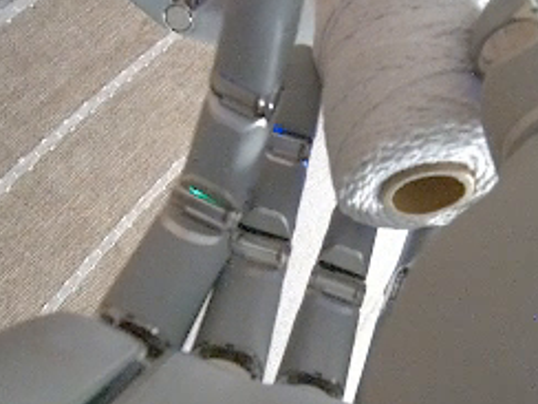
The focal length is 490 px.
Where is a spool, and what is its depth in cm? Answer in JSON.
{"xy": [402, 34], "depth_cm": 11.4}
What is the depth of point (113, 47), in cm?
56.1
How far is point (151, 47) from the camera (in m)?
0.590
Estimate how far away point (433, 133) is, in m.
0.107
